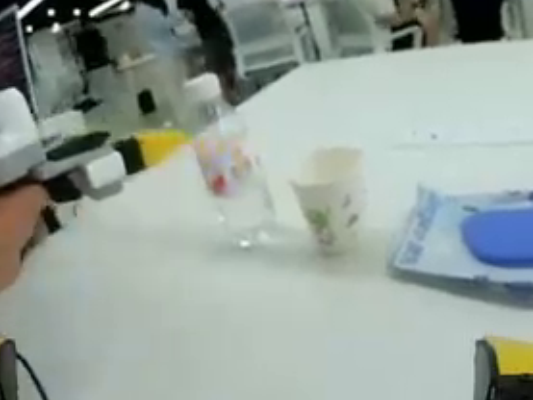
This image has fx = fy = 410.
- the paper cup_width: 5.7 cm.
